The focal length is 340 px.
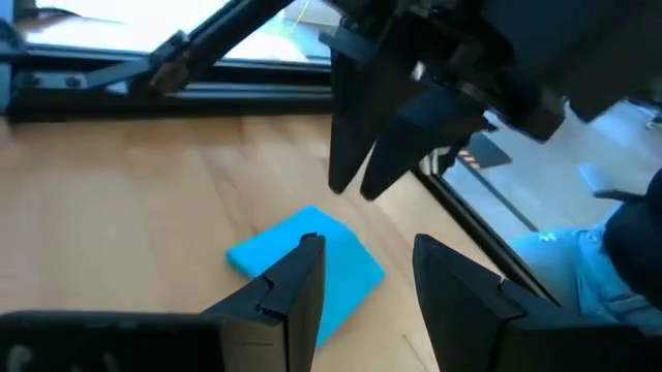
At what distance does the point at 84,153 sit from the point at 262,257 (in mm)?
130

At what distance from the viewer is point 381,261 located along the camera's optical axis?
22.8cm

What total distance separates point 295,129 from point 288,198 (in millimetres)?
87

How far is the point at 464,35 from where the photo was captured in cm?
13.5

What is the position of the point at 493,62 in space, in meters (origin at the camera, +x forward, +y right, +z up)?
(0.145, 0.070, 0.056)

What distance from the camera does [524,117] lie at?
0.180m

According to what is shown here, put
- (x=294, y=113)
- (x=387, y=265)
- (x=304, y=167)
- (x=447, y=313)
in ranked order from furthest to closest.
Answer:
(x=294, y=113), (x=304, y=167), (x=387, y=265), (x=447, y=313)

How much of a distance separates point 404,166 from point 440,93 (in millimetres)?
43

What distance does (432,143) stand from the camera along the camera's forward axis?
0.185 metres

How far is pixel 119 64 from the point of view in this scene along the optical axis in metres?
0.221

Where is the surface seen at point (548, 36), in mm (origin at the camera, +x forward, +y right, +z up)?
(105, 68, 49)

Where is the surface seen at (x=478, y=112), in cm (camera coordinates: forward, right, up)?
(16.9, 7.3, 3.9)

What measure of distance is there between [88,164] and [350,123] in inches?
6.37

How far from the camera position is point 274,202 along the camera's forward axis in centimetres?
23.1

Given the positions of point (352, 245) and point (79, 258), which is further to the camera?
point (352, 245)

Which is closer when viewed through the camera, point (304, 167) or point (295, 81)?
point (304, 167)

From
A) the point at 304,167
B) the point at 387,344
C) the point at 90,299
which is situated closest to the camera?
the point at 90,299

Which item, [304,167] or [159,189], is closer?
[159,189]

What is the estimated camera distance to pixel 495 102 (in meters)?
0.170

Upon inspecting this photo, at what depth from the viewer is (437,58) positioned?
14.7 centimetres

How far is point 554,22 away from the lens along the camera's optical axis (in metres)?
0.103

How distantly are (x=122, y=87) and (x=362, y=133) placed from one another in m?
0.175

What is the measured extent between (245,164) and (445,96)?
14.6cm
